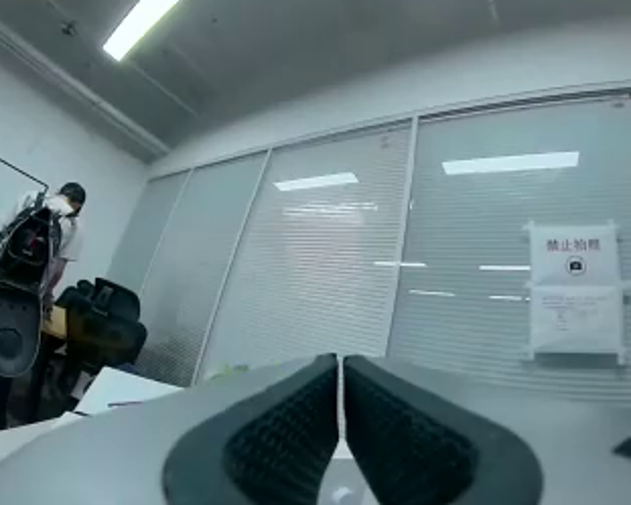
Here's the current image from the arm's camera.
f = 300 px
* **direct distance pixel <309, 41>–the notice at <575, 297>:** 3.03 m
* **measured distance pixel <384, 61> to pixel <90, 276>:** 4.11 m
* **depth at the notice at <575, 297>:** 0.92 m
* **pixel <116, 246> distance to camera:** 3.75 m
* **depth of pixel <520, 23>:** 1.35 m
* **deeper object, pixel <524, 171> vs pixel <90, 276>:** Pixel <90, 276>
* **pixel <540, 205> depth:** 1.09 m
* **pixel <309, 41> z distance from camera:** 2.60 m
